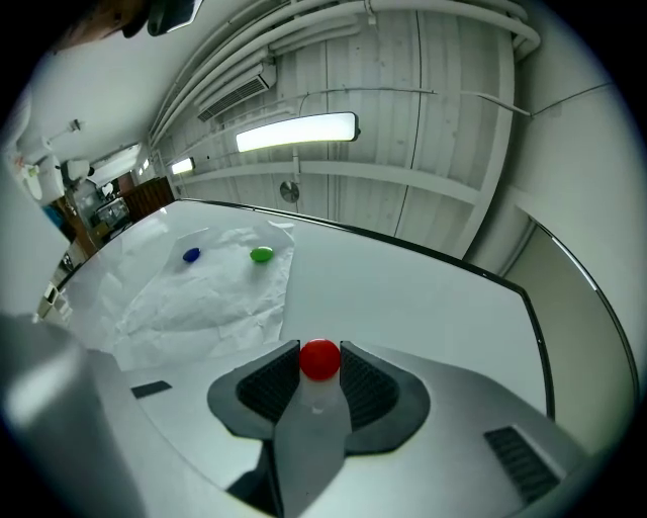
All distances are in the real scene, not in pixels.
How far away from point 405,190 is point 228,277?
1.44 metres

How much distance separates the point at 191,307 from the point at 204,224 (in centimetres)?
25.6

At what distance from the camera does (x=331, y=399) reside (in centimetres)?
8.8

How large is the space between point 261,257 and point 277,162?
5.118ft

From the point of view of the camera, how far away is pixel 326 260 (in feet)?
0.68

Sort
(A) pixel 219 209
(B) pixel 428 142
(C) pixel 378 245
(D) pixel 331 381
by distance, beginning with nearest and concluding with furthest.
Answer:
(D) pixel 331 381
(C) pixel 378 245
(A) pixel 219 209
(B) pixel 428 142

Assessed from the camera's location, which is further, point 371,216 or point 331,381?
point 371,216

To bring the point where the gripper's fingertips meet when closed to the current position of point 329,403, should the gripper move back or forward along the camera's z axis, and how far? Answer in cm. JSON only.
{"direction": "back", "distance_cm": 2.1}

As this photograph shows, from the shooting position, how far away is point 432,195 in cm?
105.3

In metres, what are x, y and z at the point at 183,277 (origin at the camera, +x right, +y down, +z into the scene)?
(-0.197, 0.022, 0.174)

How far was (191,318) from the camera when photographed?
0.427 feet

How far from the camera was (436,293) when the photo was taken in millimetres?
160

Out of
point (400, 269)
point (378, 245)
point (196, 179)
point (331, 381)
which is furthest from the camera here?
point (196, 179)

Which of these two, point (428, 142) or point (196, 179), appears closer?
point (428, 142)

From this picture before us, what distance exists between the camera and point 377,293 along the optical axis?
163mm

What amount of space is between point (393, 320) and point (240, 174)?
2.19m

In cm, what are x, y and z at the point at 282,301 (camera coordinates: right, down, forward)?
(-4.1, 4.2, 15.4)

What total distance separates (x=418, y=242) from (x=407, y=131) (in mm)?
981

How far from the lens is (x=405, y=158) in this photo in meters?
1.00

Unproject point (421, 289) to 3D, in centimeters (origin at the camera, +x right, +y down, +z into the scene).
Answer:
(12.1, 3.4, 16.6)

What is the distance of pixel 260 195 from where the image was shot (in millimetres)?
1941

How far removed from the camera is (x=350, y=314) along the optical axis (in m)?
0.14

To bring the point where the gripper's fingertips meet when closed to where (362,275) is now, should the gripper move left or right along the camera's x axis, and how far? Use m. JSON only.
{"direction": "right", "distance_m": 0.058}

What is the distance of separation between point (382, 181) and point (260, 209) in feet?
4.07

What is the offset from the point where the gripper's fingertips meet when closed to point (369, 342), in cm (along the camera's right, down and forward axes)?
(5.0, 2.0, 1.9)

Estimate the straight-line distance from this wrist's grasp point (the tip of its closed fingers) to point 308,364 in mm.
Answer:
22

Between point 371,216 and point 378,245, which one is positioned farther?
point 371,216
